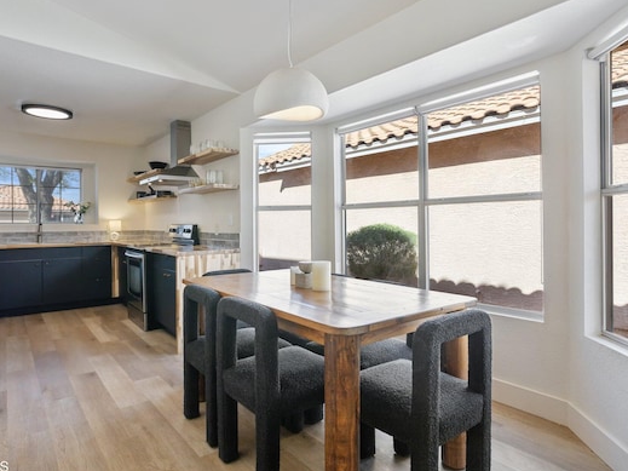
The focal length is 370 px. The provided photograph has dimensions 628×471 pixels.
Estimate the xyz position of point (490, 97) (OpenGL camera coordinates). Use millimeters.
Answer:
(1244, 972, -2639)

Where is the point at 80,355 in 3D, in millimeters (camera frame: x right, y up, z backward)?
(-2097, -1075, -3325)

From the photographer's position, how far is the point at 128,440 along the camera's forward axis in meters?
2.04

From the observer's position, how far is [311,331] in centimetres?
152

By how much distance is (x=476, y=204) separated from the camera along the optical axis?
8.97 ft

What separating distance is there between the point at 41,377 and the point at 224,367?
2.02m

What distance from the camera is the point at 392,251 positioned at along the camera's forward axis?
330 cm

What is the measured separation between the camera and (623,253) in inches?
77.0

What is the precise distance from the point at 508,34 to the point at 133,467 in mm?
2936

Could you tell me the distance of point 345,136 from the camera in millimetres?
3705

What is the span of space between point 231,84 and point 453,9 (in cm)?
223

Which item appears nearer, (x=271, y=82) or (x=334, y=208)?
(x=271, y=82)

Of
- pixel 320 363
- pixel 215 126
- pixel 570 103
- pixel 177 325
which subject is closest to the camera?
pixel 320 363

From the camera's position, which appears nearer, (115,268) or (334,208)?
(334,208)

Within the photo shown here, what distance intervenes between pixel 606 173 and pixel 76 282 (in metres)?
5.76

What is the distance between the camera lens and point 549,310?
2.31 metres

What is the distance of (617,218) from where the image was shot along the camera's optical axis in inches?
77.9

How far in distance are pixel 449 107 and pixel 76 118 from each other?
4.23 metres

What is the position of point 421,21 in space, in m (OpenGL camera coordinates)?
(0.66, 1.32, -2.29)

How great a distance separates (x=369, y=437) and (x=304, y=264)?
0.95 metres

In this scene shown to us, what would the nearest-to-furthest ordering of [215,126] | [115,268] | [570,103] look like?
[570,103] → [215,126] → [115,268]

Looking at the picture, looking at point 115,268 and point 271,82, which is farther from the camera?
point 115,268

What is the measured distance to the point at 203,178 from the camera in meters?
4.45
